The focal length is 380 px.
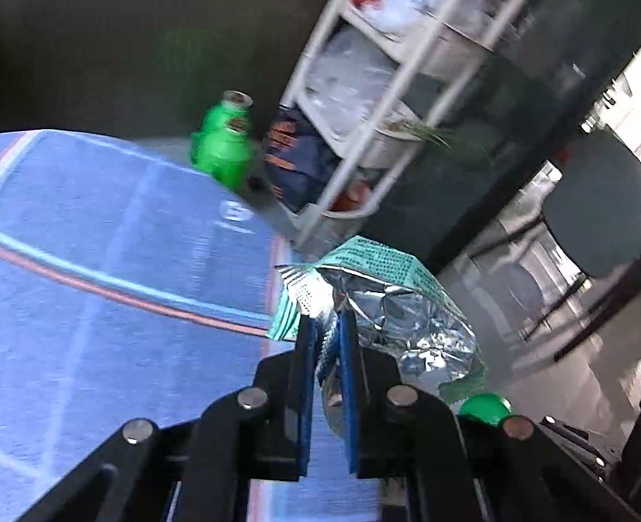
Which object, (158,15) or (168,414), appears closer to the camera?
(168,414)

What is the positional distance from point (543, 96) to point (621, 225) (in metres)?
0.790

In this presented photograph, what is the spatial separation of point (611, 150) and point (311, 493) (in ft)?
4.646

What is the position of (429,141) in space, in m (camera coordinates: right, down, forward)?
(0.288, -0.311, 0.920)

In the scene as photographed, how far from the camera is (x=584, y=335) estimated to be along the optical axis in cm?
132.7

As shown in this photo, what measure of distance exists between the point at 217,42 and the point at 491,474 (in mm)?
1143

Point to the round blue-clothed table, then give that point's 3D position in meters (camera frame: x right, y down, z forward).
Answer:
(24, 312), at (-0.229, 0.046, 0.221)

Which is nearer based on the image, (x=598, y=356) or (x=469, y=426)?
(x=469, y=426)

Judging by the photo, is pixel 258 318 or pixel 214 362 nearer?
pixel 214 362

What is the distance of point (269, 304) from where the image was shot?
0.330m

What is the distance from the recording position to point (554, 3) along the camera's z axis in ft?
1.826

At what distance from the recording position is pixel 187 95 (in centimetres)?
103.5

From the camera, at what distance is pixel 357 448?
0.070 m

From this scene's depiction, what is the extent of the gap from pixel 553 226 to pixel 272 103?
118.2cm

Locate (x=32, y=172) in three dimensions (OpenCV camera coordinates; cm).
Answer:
(-29.0, -8.1, 28.5)

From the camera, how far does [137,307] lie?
0.896 feet

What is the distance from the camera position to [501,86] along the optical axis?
0.727 m

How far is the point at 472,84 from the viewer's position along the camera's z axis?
78.5 centimetres
